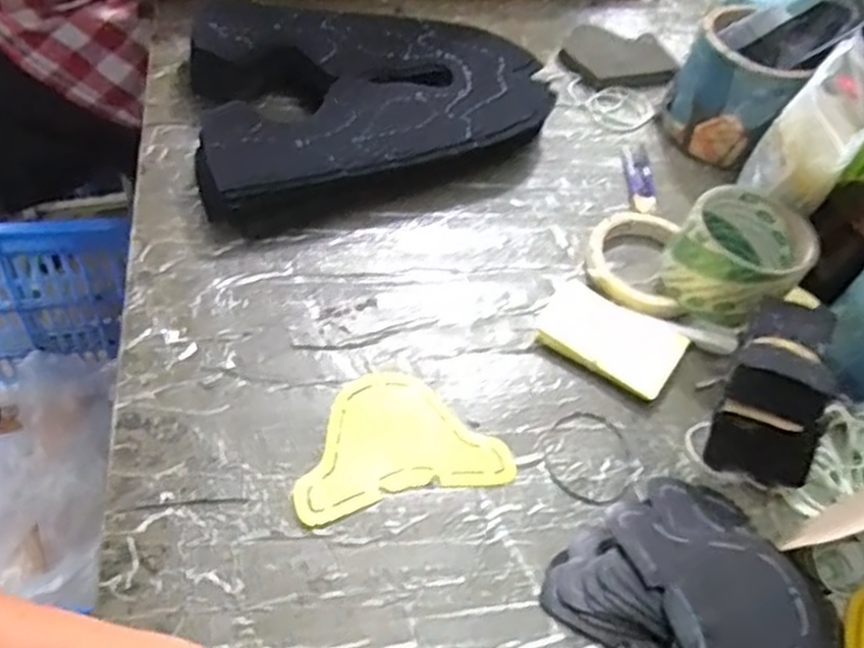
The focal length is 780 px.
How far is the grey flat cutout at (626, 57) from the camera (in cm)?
78.3
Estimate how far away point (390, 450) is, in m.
0.50
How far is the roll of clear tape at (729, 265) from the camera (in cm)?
57.4
